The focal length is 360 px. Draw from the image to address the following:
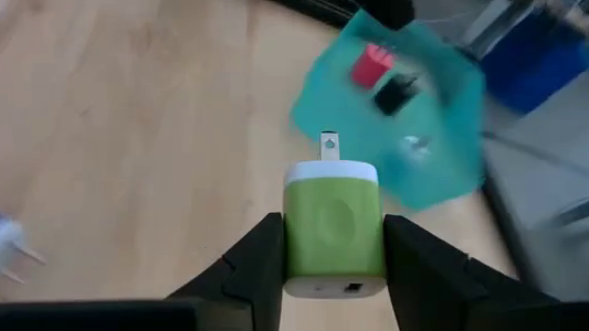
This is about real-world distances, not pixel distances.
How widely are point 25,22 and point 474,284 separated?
0.330m

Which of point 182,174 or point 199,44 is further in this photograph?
point 199,44

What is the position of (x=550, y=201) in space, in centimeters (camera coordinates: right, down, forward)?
(172.2, 24.1, 236.4)

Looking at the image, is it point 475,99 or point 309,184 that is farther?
point 475,99

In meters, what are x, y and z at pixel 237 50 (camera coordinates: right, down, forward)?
(-0.058, -0.116, 0.359)

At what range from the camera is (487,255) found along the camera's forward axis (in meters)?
0.375

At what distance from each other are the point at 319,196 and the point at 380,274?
24 millimetres

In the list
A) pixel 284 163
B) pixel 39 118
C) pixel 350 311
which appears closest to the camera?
pixel 39 118

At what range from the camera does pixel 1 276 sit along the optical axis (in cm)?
17.8

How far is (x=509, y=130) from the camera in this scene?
8.687ft

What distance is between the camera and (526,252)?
15.24 inches

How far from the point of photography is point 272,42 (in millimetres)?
394

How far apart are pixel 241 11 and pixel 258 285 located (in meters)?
0.388

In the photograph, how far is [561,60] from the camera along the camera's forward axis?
2463 mm

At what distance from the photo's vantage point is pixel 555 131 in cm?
307.7

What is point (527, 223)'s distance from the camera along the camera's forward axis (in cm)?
206.6

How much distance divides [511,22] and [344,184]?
2977 millimetres

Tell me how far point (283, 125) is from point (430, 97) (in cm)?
27.1

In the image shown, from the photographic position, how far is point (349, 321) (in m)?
0.256

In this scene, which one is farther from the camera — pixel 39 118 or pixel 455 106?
pixel 455 106

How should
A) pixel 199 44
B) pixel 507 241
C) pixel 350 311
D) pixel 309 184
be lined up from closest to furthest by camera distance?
pixel 309 184
pixel 350 311
pixel 199 44
pixel 507 241

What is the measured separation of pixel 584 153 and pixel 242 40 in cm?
379.0

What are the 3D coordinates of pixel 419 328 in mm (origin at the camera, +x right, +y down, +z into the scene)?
(27, 35, 77)
